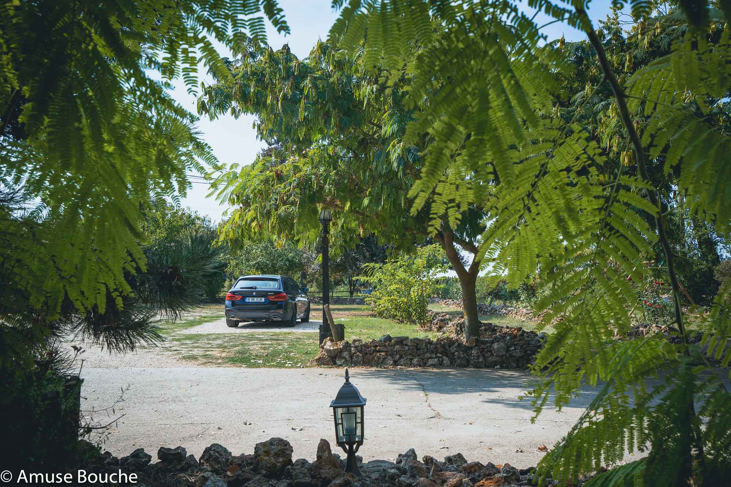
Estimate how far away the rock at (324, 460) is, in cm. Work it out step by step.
Edges: (324, 438), (324, 486)
Real size ≈ 39.0 cm
Size in the image = 486 - 438 = 48 px
Focal length ≈ 520 px
Depth = focal length · real size / size in the image = 520 · 39.0 / 48 = 422.5 cm
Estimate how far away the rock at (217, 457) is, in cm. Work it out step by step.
Edges: (203, 450), (228, 465)
Real size ≈ 23.6 cm
Size in the image = √((228 - 203)² + (465 - 450)²) = 29 px
Depth = focal length · real size / size in the image = 520 · 23.6 / 29 = 423.2 cm
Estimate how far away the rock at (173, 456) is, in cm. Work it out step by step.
Edges: (157, 455), (186, 454)
Real size ≈ 24.1 cm
Size in the image = √((186 - 157)² + (455 - 454)²) = 29 px
Depth = focal length · real size / size in the image = 520 · 24.1 / 29 = 432.1 cm
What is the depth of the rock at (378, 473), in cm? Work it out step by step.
Edges: (361, 473), (400, 473)
Real size ≈ 34.5 cm
Size in the image = 400 - 361 = 39 px
Depth = focal length · real size / size in the image = 520 · 34.5 / 39 = 460.0 cm
